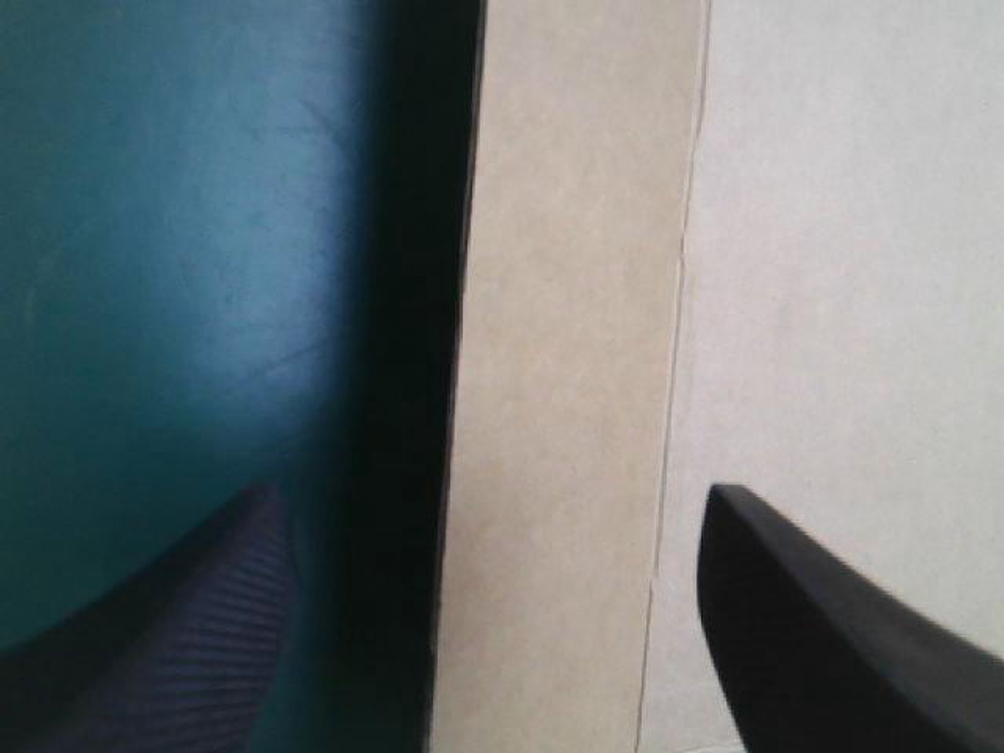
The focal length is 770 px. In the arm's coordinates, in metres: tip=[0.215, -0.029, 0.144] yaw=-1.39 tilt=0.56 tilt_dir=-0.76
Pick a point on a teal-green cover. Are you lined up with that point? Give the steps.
Teal-green cover: at (189, 281)
Spot straight below the gripper: (352, 453)
Error right in the picture ≈ -0.036 m
Error up in the picture ≈ 0.044 m
Picture right, in the arm's axes = (cos(yaw), sin(yaw)) = (cos(-1.39), sin(-1.39)) = (0.180, -0.984)
Picture up, in the arm's axes = (-sin(yaw), cos(yaw)) = (0.984, 0.180)
Move = error right * picture right + error up * picture up = -0.036 * (0.180, -0.984) + 0.044 * (0.984, 0.180) = (0.037, 0.043) m
New position = tip + move = (0.215, -0.029) + (0.037, 0.043) = (0.252, 0.014) m
Length of the move = sqrt(0.037^2 + 0.043^2) = 0.057 m
Lined up (within 0.02 m)? 0.057 >= 0.02, so no
